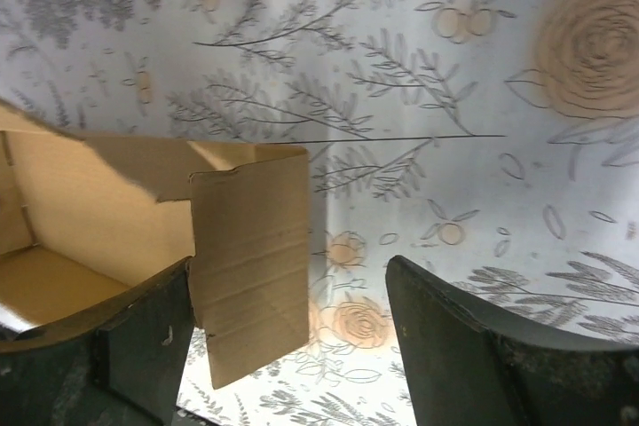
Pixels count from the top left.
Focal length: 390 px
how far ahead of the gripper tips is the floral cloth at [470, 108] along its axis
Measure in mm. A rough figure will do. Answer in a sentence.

Along where the gripper points, the separation between its tips and the floral cloth at [470, 108] is 35 millimeters.

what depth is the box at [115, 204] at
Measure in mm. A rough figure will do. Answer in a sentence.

Relative to the camera, the box at [115, 204] sits at a depth of 213 millimeters.

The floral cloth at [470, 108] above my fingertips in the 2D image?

Yep.

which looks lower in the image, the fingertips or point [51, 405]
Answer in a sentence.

Point [51, 405] is lower in the image.

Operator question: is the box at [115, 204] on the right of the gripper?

Nope

